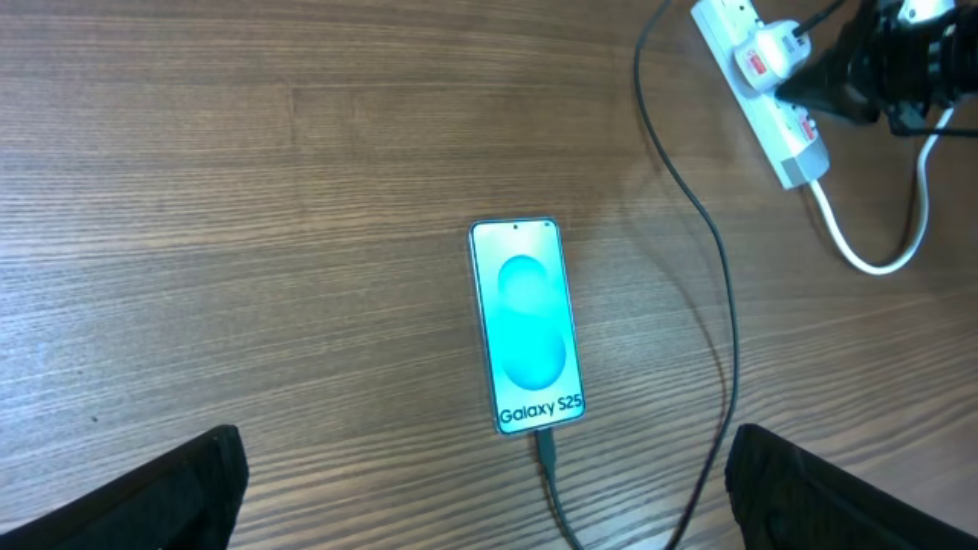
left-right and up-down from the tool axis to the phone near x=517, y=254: right: 0.8 inches, down: 2.7 inches
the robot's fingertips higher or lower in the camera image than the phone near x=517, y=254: lower
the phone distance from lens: 13.8 inches
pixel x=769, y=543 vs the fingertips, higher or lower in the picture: lower
